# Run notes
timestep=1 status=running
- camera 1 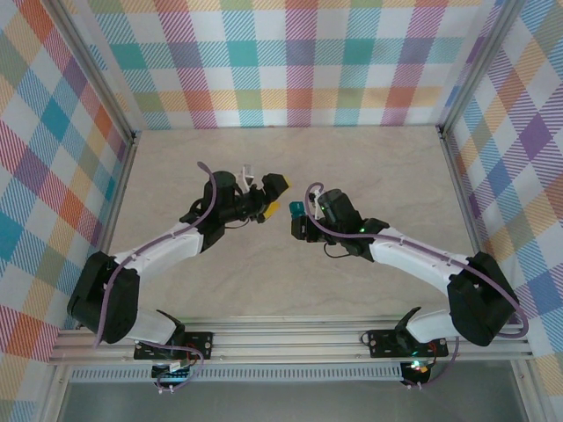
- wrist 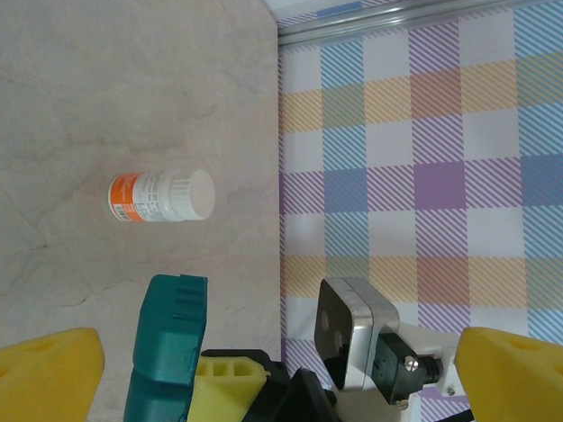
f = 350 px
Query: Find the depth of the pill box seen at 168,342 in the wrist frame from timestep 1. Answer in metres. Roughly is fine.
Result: About 0.12 m
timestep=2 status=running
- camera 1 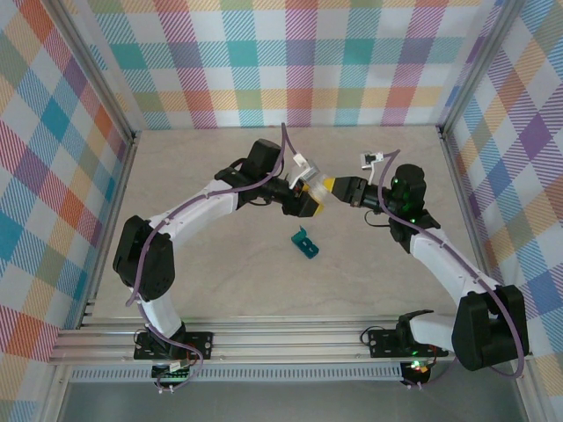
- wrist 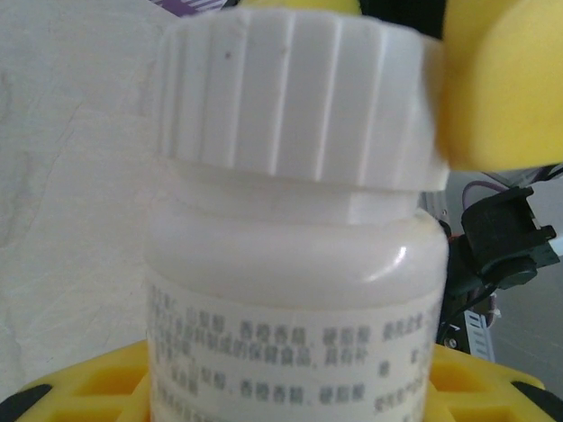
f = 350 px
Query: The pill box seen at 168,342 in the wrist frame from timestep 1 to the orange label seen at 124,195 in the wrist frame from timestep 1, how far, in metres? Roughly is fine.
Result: About 0.20 m
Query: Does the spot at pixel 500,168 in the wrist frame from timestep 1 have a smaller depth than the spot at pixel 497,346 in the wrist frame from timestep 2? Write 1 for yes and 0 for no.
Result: 0
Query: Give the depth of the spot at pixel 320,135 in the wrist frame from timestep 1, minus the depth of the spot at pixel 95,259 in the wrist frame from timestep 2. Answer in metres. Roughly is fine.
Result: 0.46 m
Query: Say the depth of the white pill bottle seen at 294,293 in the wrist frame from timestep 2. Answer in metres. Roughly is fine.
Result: About 0.05 m
